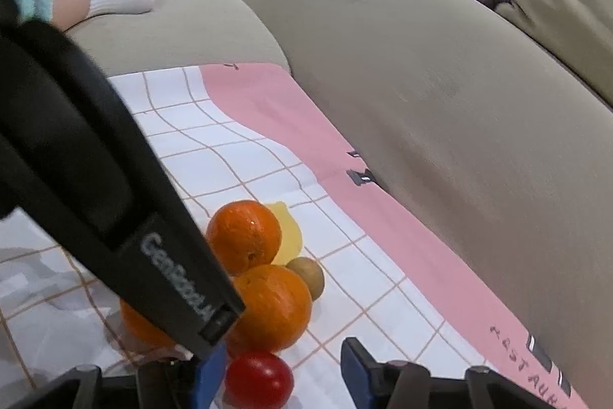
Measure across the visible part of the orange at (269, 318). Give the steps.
Actual size ≈ 4.3 cm
Opposite edges: (265, 351), (276, 265)
Apparent size = √((276 − 265)² + (351 − 265)²) = 87 px
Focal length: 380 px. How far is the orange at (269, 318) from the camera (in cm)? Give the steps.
Depth = focal length × actual size ÷ apparent size = 380 × 4.3 ÷ 87 = 18.8 cm
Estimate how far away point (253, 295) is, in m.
0.176
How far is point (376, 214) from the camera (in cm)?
33.7
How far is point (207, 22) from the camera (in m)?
0.420
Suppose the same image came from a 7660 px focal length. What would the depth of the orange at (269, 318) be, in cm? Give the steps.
Depth = focal length × actual size ÷ apparent size = 7660 × 4.3 ÷ 87 = 378.6 cm
